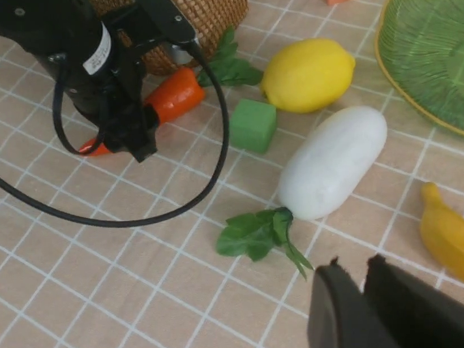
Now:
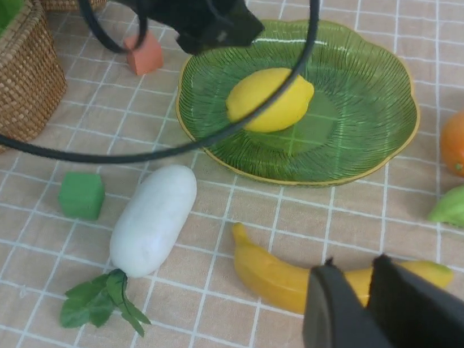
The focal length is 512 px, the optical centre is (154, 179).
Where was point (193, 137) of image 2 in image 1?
[391, 79]
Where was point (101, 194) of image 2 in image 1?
[273, 129]
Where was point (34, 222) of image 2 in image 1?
[199, 146]
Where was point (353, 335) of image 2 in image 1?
on the gripper
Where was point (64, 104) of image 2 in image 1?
[242, 28]
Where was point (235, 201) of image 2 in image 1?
[428, 158]
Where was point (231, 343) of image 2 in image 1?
hidden
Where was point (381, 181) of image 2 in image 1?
out of view
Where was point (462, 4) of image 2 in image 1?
out of view
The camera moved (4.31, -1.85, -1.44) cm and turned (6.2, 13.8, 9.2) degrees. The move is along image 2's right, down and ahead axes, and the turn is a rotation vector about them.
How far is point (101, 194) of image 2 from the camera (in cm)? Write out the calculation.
Same point in image 1: (273, 129)
Lens distortion: small
With the camera's turn undone = (273, 129) rotated by (-6.2, -13.8, -9.2) degrees = (143, 177)
Shift in x = 143 - 101 = 42 px
Pixels from centre = 143 - 154 = -11 px
Depth = (focal length * move right - pixels from centre * move ahead) / shift = (512 * 4.31 - (-11) * (-1.44)) / 42 = (2206.72 - 15.84) / 42 = 2190.88 / 42 = 52.2 cm
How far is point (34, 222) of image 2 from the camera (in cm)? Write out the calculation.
Same point in image 1: (199, 146)
Lens distortion: small
With the camera's turn undone = (199, 146) rotated by (-6.2, -13.8, -9.2) degrees = (74, 205)
Shift in x = 74 - 34 = 40 px
Pixels from centre = 74 - 154 = -80 px
Depth = (focal length * move right - pixels from centre * move ahead) / shift = (512 * 4.31 - (-80) * (-1.44)) / 40 = (2206.72 - 115.2) / 40 = 2091.52 / 40 = 52.3 cm
